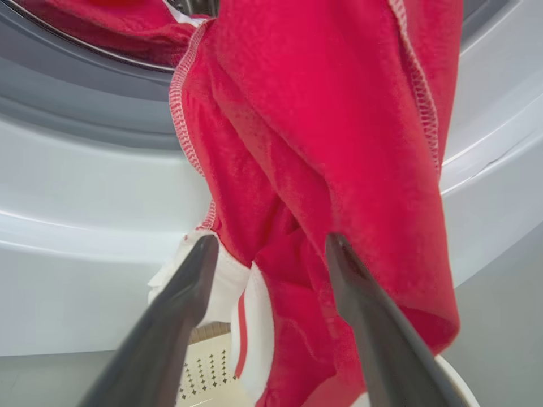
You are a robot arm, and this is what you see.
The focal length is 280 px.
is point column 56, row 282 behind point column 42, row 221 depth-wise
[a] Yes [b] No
a
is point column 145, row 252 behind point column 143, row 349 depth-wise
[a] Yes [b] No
a
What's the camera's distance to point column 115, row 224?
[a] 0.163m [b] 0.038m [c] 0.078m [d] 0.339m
a
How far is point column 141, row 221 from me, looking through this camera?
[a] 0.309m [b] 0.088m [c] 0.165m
c
